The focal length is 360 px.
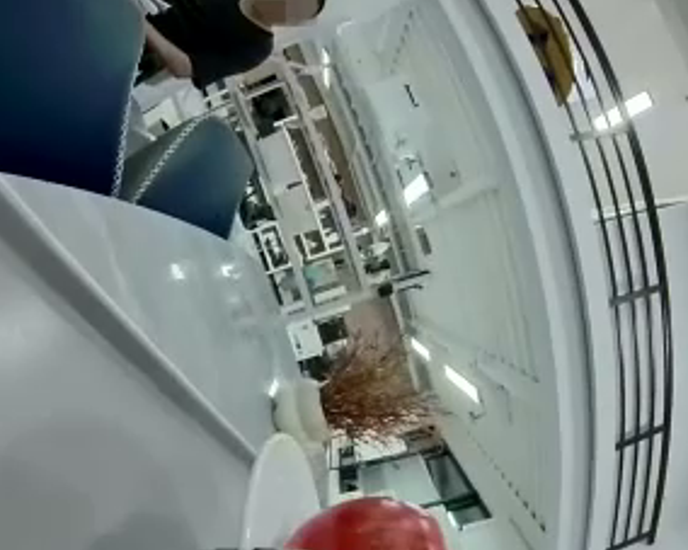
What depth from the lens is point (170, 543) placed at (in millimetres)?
160

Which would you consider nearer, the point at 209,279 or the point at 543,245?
the point at 209,279

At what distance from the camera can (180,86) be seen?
8.042 feet

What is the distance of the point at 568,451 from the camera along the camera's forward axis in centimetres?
264.4

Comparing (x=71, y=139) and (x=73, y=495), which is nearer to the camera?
(x=73, y=495)

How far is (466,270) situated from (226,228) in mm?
4048

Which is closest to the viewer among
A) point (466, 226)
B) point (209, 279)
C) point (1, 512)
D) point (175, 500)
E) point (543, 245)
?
point (1, 512)

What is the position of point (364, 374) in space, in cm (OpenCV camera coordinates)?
(3.3, 14.2, 53.0)

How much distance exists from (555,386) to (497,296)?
4.562ft

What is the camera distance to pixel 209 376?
35.2 cm

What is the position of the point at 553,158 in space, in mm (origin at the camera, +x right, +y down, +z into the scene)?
(1420, -822, 2520)

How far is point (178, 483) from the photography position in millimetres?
195

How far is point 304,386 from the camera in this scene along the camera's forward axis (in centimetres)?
56.8

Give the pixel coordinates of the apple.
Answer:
[371,536]

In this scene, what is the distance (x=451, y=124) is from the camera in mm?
3838

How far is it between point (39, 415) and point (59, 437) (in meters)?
0.014

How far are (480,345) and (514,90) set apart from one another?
2.919 m

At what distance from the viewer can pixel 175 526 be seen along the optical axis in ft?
0.566
